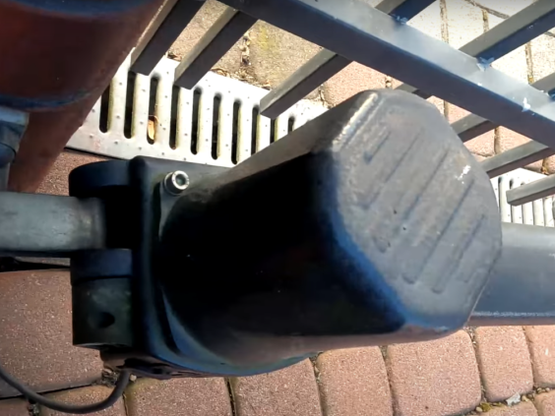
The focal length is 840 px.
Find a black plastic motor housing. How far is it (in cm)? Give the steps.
Location: (303, 242)
Edge pixels: (76, 302), (493, 193)
Size in the image = √((493 - 76)² + (302 - 193)²) = 431 px
Physical size ≈ 19.3 cm
Depth = focal length · physical size / size in the image = 840 · 19.3 / 431 = 37.6 cm
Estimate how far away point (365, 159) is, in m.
0.363
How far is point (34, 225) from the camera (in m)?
0.436
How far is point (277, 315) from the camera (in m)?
0.384
